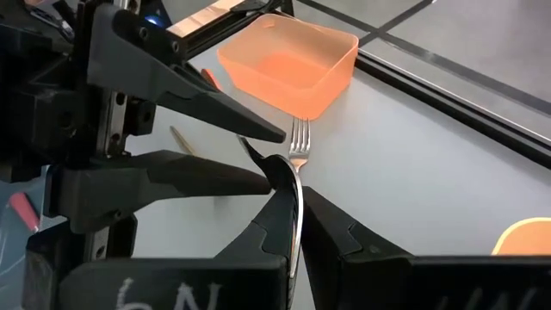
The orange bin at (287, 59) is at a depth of 48.7 cm.
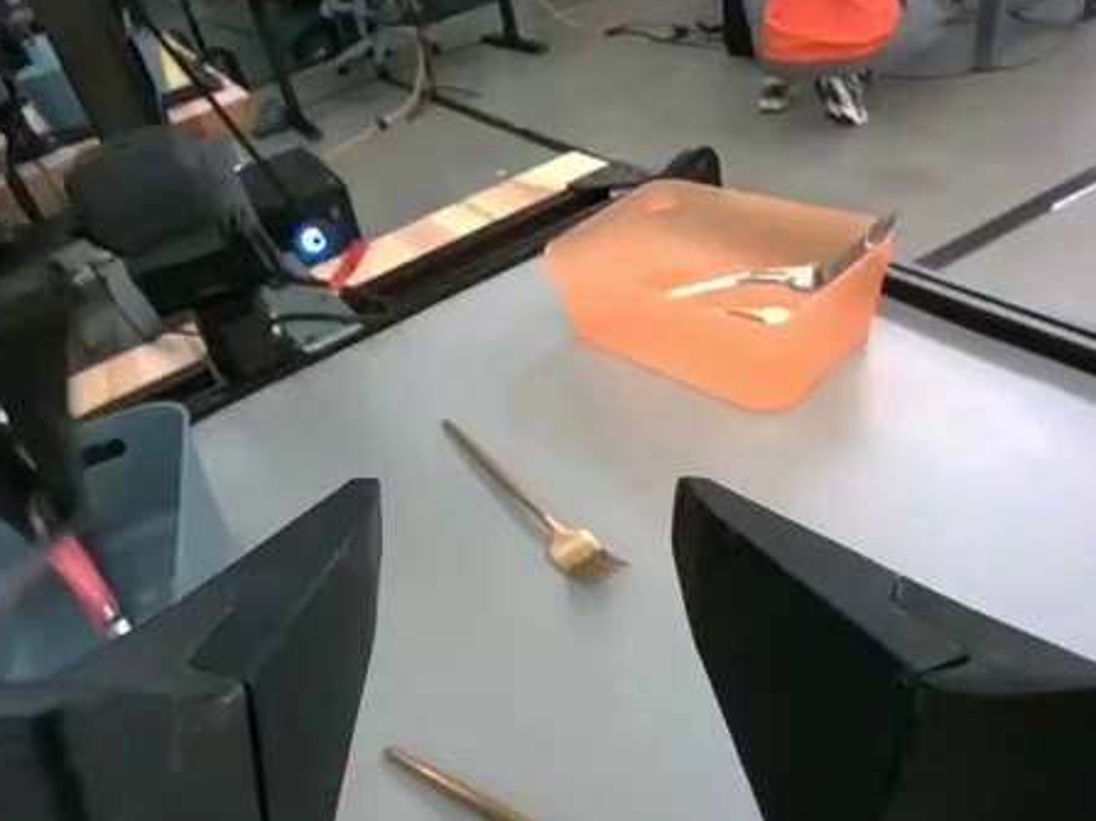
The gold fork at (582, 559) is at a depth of 39.5 cm.
